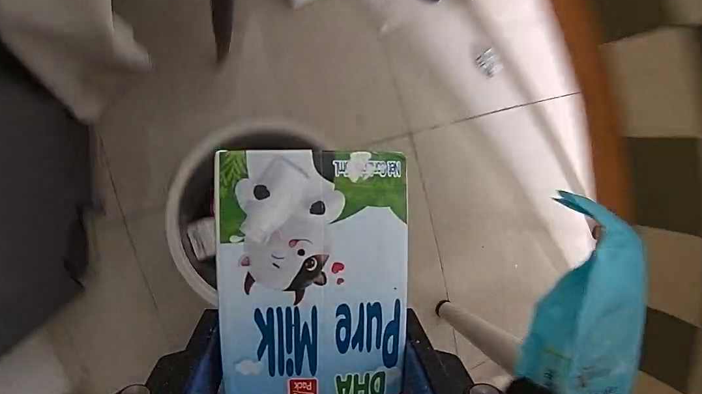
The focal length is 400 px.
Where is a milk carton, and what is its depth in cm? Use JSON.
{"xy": [312, 231], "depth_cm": 10.1}
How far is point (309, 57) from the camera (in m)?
0.731
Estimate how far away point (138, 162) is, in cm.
68.3
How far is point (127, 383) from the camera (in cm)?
70.8
